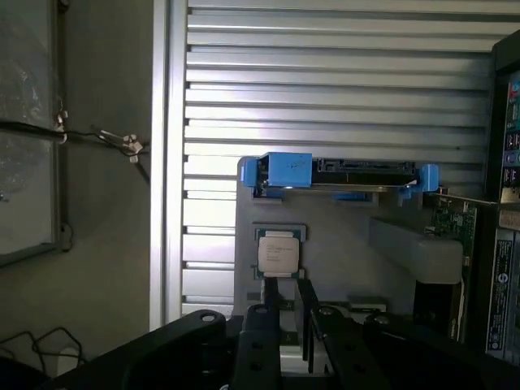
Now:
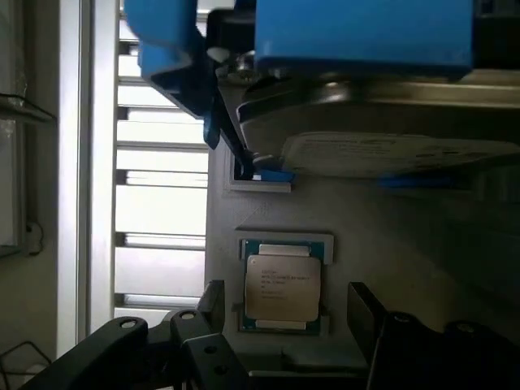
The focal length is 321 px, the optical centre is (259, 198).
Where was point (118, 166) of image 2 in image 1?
[184, 188]
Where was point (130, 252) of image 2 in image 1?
[191, 237]
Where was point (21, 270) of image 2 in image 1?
[54, 265]
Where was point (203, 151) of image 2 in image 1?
[233, 179]
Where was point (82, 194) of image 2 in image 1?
[163, 204]
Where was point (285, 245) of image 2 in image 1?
[279, 231]
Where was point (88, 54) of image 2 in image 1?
[166, 124]
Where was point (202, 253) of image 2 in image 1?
[233, 237]
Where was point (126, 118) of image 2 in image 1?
[187, 160]
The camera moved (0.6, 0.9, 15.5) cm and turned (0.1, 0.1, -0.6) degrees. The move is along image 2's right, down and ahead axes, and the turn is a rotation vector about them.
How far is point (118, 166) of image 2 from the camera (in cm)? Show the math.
Match in image 1: (184, 188)
Lens distortion: small
Without the rotation = (184, 188) rotated by (-0.1, -0.1, 0.6) degrees = (184, 188)
Shift in x = 184 - 118 = 66 px
Pixels from centre = 184 - 259 = -75 px
Depth = (focal length * move right - pixels from centre * move ahead) / shift = (321 * 0.6 - (-75) * 15.5) / 66 = (192.6 - (-1162.5)) / 66 = 1355.1 / 66 = 20.5 cm
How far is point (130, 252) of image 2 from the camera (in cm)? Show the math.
Match in image 1: (191, 237)
Lens distortion: small
Without the rotation = (191, 237) rotated by (-0.1, -0.1, 0.6) degrees = (190, 237)
Shift in x = 190 - 130 = 60 px
Pixels from centre = 190 - 259 = -69 px
Depth = (focal length * move right - pixels from centre * move ahead) / shift = (321 * 0.6 - (-69) * 15.5) / 60 = (192.6 - (-1069.5)) / 60 = 1262.1 / 60 = 21.0 cm
